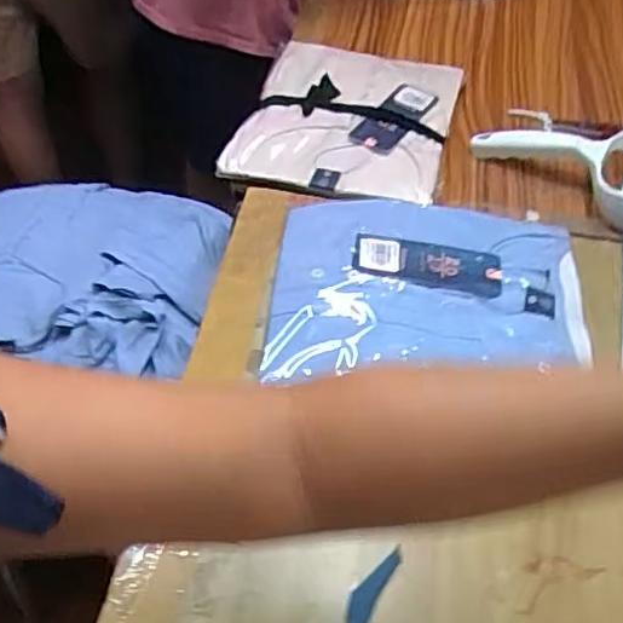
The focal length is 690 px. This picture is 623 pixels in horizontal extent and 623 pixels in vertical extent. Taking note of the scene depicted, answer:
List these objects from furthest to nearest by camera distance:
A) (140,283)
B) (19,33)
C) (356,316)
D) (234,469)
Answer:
(19,33)
(140,283)
(356,316)
(234,469)

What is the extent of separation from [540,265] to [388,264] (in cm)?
12.8

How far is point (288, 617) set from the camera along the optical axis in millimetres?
409

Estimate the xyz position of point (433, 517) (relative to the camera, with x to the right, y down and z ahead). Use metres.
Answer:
(0.051, 0.087, 0.284)

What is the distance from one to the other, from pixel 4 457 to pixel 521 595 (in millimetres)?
349

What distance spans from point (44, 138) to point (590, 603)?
63.16 inches

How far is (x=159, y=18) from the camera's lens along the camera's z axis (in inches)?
38.67

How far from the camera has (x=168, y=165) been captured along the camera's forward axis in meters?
1.650

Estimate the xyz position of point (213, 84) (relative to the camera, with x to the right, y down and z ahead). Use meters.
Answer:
(-0.192, -0.433, 1.381)

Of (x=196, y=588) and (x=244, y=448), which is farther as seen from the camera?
(x=196, y=588)

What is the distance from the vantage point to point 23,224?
0.906 meters

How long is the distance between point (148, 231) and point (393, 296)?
1.356ft

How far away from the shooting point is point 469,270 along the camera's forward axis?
0.583 metres

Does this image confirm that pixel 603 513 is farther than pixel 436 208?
No

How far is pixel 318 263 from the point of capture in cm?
57.9

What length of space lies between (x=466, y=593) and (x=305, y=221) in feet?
1.131

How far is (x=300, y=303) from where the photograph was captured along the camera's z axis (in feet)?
1.797

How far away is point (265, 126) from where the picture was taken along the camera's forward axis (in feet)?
2.386

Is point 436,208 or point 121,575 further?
point 436,208

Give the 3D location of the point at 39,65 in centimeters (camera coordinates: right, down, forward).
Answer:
(-60.2, -53.5, 155.7)

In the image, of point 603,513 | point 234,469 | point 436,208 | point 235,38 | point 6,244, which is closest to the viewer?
point 234,469

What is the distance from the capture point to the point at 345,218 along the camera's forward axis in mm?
620

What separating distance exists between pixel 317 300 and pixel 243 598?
0.774 ft
